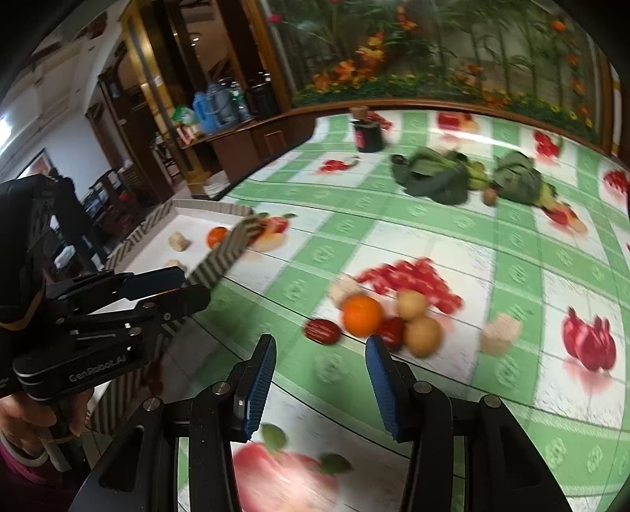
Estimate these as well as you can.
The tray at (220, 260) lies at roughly 25.6cm from the camera.
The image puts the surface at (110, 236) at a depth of 261.9cm.
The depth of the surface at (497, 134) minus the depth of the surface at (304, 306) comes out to 8.9cm.
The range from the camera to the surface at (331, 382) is 16.0cm.
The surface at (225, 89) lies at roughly 112.8cm from the camera.
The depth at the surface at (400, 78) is 82.9cm.
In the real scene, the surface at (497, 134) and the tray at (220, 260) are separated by 51.7cm, point to point.
